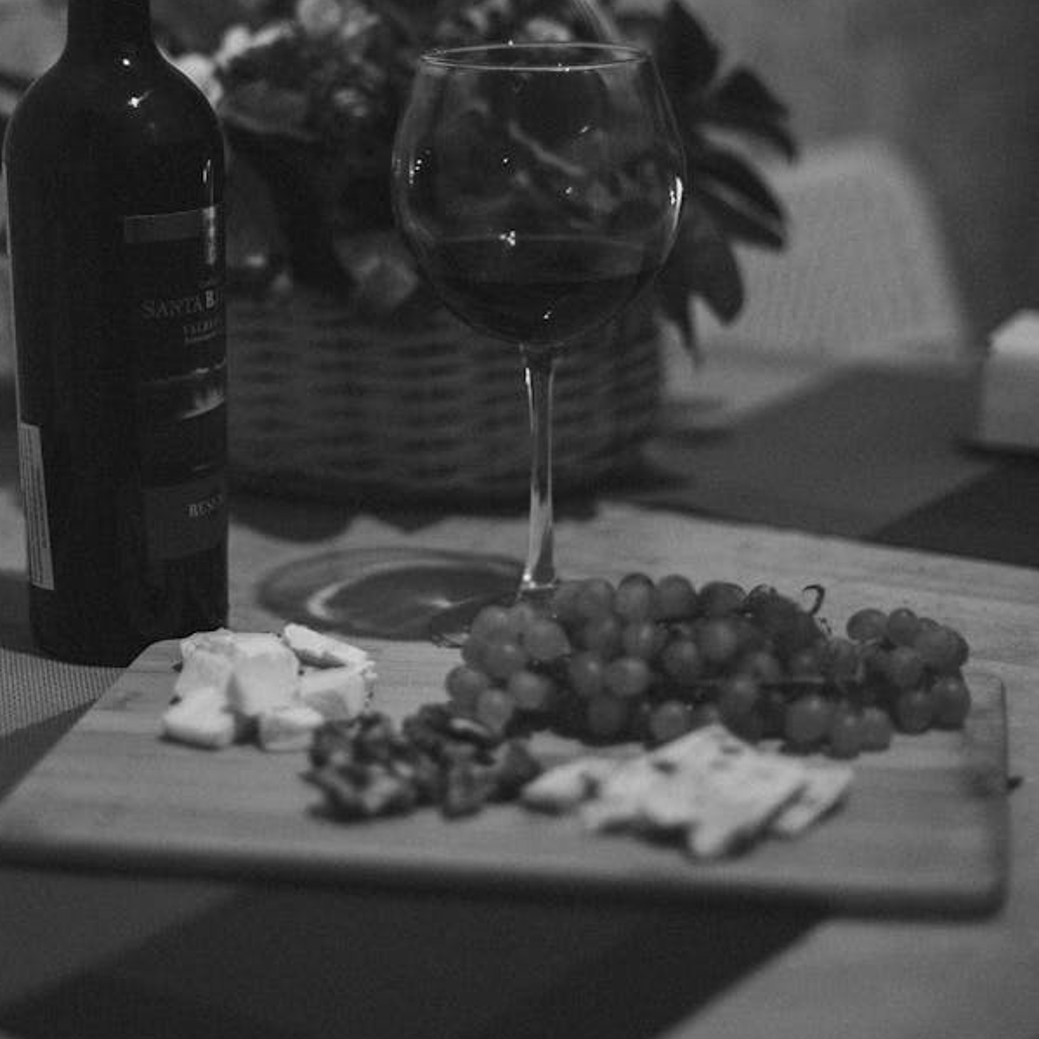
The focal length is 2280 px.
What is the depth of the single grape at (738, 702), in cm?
89.8
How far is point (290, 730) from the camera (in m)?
0.91
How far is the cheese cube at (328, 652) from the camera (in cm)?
99.1
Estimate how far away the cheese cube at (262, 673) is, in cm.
93.0
